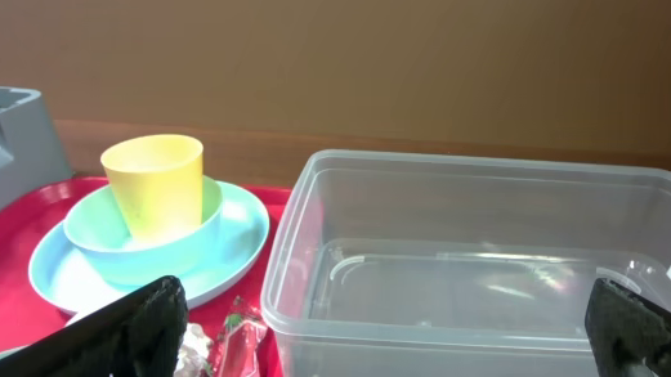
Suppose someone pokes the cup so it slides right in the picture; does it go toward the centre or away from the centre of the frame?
toward the centre
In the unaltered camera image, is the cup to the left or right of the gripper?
left
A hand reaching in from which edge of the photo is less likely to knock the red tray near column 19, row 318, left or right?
right
